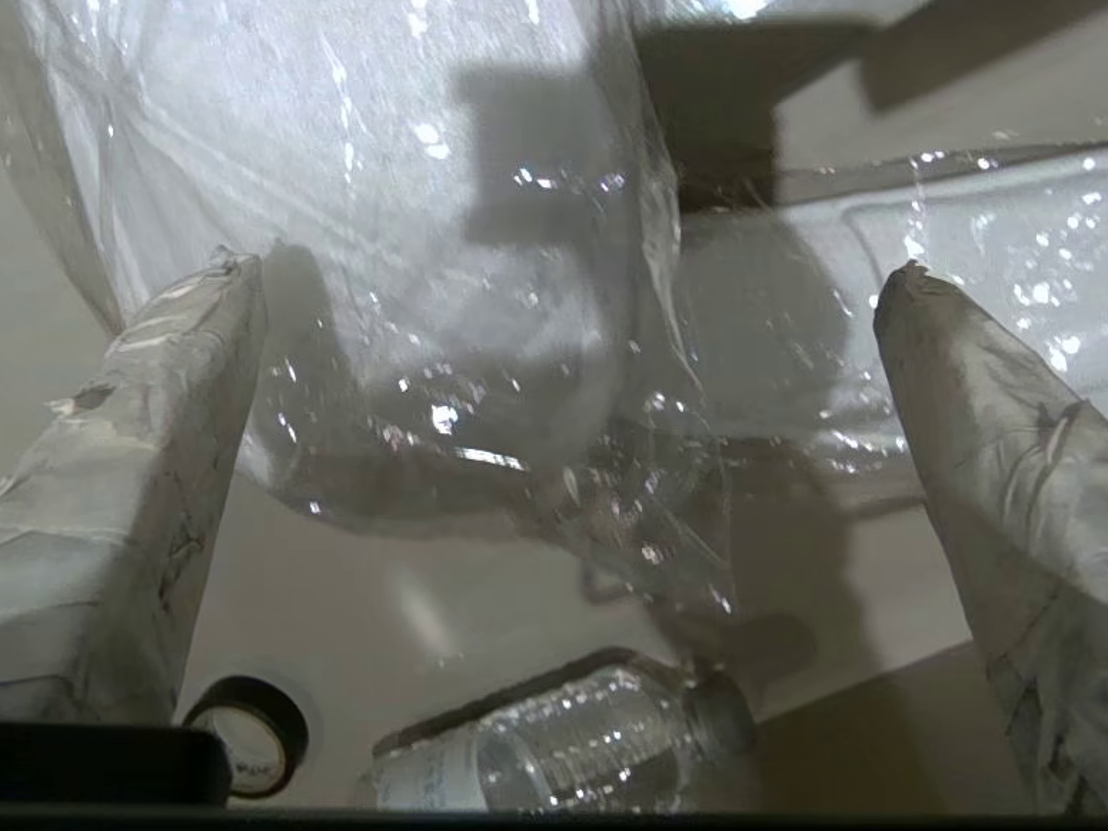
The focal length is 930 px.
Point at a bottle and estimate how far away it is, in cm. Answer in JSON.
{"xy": [611, 741], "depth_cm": 39.1}
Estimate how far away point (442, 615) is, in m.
0.445
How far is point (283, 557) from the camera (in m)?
0.455
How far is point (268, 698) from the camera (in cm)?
47.0
